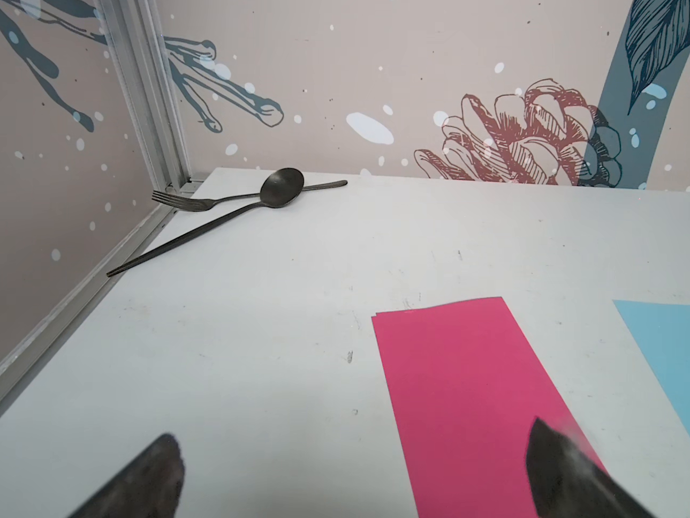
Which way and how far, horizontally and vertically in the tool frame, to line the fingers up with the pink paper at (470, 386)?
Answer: You'd move 74mm to the right and 93mm down.
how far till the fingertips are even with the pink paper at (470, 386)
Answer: About 105mm.
